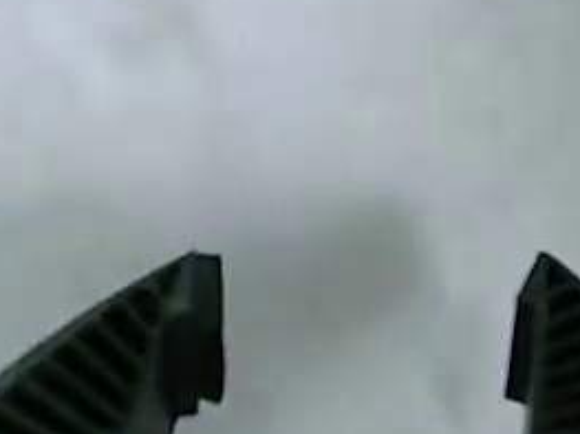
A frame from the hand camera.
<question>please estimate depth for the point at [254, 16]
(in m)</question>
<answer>around 0.151 metres</answer>
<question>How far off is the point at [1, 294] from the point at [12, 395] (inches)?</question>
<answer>around 2.1 inches</answer>
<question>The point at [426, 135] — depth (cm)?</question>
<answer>around 14.8 centimetres</answer>
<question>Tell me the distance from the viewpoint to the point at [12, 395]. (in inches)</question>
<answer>around 4.0 inches</answer>
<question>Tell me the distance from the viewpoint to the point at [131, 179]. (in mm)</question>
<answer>around 151 millimetres</answer>
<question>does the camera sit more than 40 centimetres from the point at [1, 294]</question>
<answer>no</answer>
